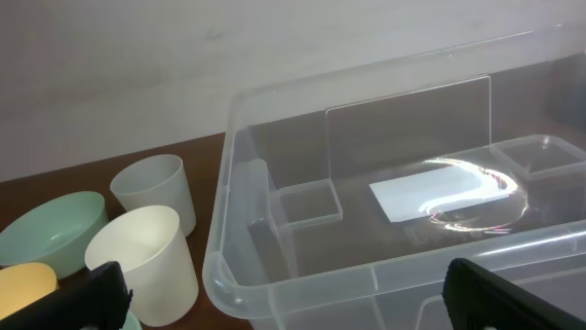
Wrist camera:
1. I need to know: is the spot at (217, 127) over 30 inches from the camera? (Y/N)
N
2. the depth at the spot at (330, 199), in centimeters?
38.9 centimeters from the camera.
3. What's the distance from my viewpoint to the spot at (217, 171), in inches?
It's about 19.7 inches away.
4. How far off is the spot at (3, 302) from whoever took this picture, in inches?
That's 12.4 inches.
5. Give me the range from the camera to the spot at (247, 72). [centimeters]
57.9 centimeters.
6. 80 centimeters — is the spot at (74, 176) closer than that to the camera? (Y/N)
Y
